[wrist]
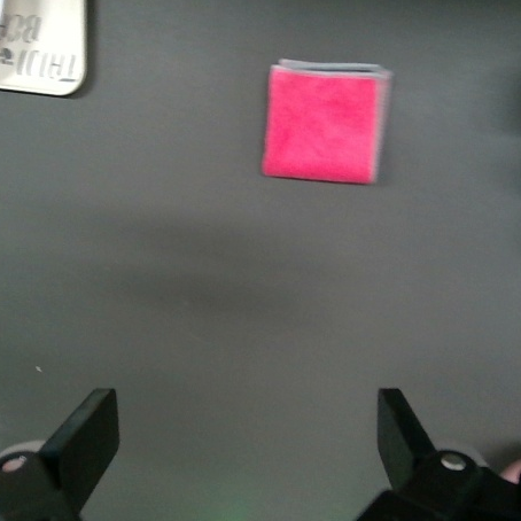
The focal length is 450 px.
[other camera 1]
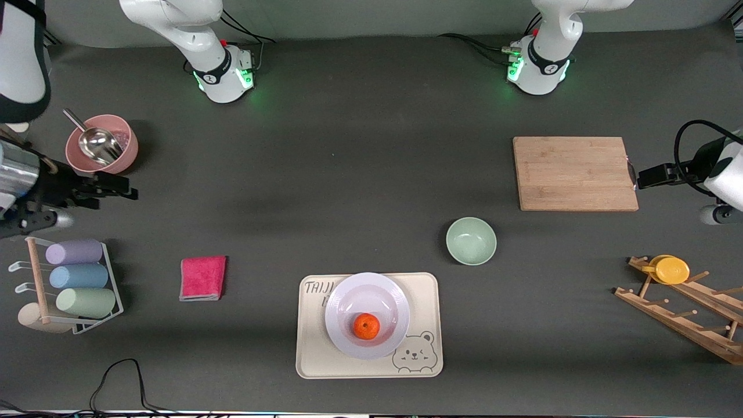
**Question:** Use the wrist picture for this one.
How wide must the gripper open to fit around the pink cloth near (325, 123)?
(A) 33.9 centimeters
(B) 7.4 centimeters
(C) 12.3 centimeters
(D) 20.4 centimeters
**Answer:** C

